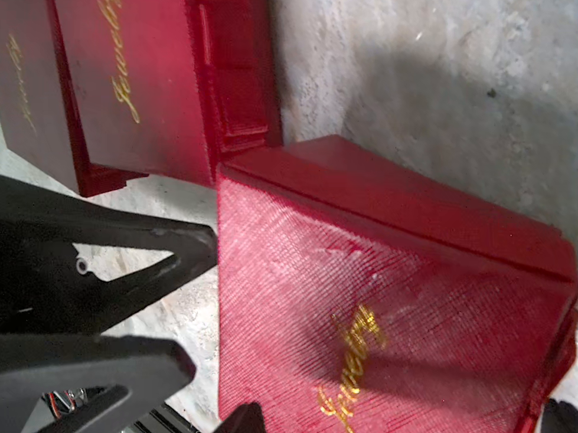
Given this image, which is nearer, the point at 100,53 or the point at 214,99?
the point at 214,99

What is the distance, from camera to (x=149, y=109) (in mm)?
157

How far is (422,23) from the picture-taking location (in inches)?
4.27

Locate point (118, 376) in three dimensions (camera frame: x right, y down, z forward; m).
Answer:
(-0.045, 0.042, 0.131)

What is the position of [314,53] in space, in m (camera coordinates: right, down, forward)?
(0.010, -0.053, 0.140)

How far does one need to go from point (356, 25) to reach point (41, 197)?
128 millimetres

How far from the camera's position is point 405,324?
8.9cm

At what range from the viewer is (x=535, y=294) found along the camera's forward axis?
0.236 ft

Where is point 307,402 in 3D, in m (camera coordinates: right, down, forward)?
(0.006, 0.048, 0.114)

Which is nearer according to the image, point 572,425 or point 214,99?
point 572,425

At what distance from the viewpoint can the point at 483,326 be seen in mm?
80

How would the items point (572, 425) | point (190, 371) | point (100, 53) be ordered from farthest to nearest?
point (100, 53) → point (190, 371) → point (572, 425)

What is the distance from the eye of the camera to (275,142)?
15.7 centimetres

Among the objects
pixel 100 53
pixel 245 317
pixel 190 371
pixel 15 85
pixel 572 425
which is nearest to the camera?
pixel 572 425

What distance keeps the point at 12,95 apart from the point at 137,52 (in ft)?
0.40

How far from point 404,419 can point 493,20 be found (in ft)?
0.33

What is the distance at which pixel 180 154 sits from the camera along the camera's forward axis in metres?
0.15

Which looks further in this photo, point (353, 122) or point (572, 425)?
point (353, 122)

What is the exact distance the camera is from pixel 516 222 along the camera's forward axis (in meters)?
0.09

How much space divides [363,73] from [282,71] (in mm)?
37

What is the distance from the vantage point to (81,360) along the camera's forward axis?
0.13 m

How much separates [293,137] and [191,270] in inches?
2.77

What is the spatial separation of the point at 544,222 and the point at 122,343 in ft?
0.41
